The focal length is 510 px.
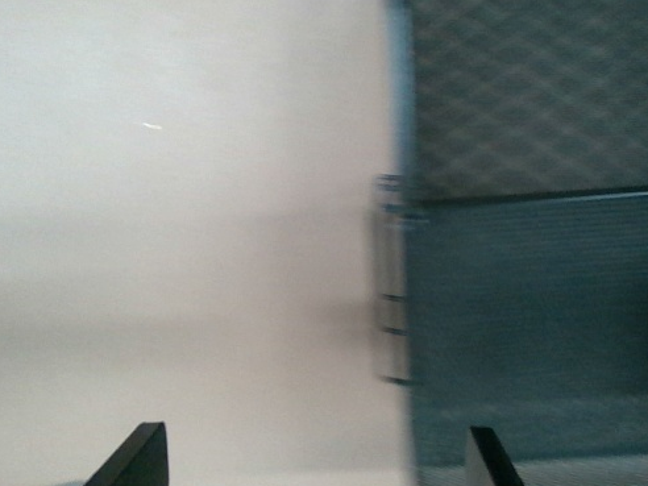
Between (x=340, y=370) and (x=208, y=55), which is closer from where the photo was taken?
(x=208, y=55)

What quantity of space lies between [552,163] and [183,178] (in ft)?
0.85

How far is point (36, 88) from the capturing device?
0.36 metres

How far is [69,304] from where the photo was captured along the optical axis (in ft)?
1.30

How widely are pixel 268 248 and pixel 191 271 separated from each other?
60 millimetres

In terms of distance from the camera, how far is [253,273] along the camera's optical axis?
0.38 metres

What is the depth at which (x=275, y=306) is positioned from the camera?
1.261 feet

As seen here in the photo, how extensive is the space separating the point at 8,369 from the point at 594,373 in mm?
421

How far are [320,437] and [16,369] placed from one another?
0.807ft

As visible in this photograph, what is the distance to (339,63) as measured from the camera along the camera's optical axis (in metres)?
0.34

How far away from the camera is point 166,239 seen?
0.38m

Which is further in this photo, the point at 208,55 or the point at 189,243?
the point at 189,243

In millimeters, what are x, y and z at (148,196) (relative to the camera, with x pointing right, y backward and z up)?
(-125, -373, 33)

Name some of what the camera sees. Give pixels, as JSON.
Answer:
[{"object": "basket", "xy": [563, 266]}]

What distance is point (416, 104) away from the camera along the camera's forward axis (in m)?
0.34

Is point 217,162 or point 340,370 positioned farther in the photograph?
point 340,370

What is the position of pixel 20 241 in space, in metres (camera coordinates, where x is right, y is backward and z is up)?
(-0.224, -0.387, 0.001)

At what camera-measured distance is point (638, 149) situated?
340 mm
